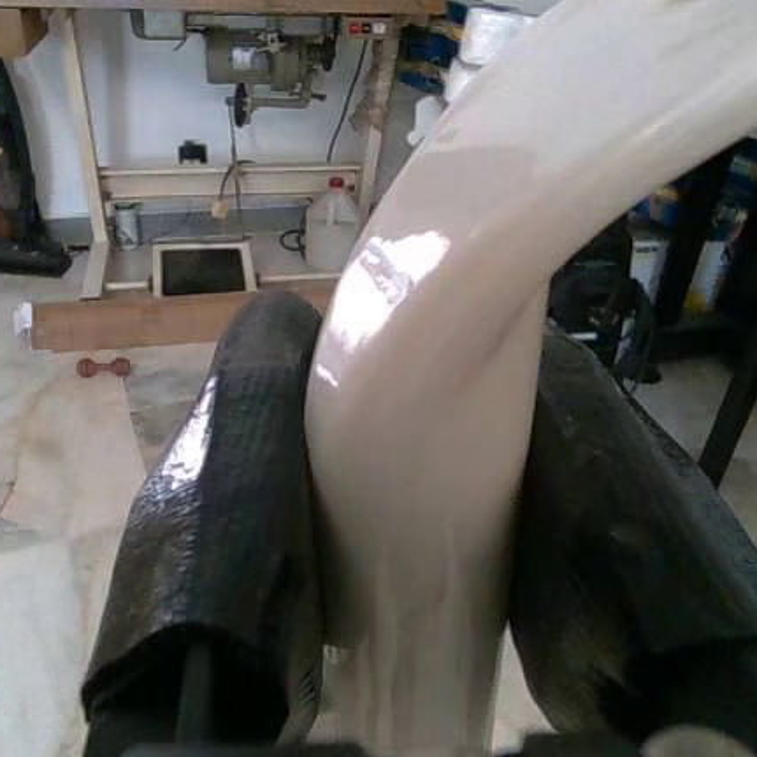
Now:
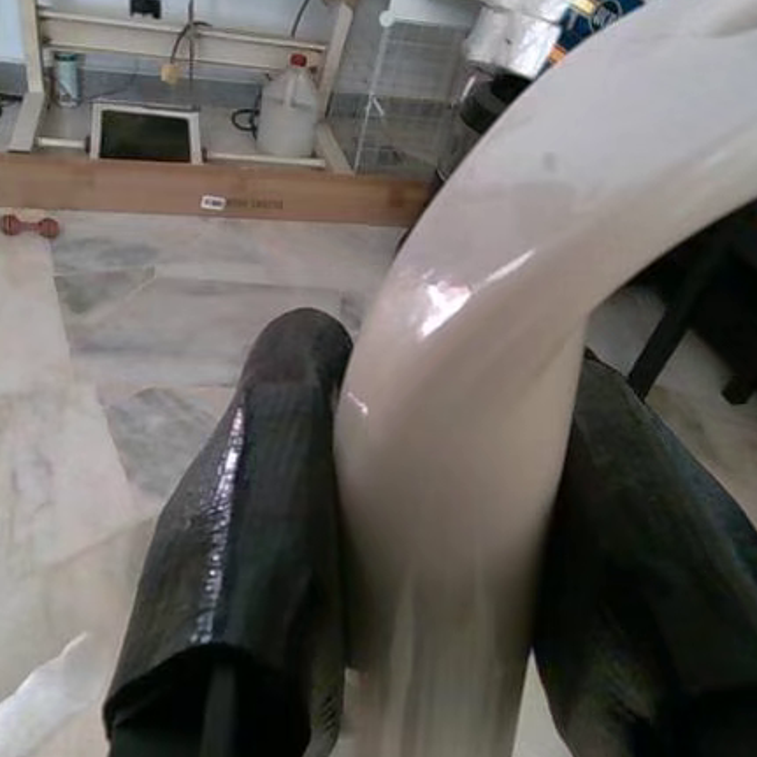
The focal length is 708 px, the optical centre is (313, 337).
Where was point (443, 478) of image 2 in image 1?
moved
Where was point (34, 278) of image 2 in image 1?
[111, 415]
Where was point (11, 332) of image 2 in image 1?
[95, 470]
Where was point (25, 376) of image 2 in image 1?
[111, 511]
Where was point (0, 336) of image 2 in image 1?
[85, 474]
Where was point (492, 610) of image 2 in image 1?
on the gripper
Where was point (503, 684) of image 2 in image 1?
on the gripper
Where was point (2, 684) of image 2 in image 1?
out of view
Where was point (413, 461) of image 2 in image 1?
moved
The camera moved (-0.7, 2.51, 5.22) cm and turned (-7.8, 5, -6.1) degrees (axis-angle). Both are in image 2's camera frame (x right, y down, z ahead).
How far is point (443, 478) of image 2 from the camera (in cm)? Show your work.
Match in image 1: it moved, so can't triangulate
Depth by eye ≈ 6.1 cm
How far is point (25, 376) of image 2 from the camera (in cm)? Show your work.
Match in image 1: (111, 511)
Lens distortion: small
Corrected for the turn = (111, 511) rotated by (7.8, -5, 6.1) degrees = (35, 390)
Parallax in y = 390 - 376 = 14 px
Pixels from centre = 390 - 337 = 53 px
Depth = (focal length * move down - pixels from centre * move ahead) / parallax = (708 * 2.51 - 53 * 5.22) / 14 = (1777.08 - 276.66) / 14 = 1500.42 / 14 = 107.2 cm
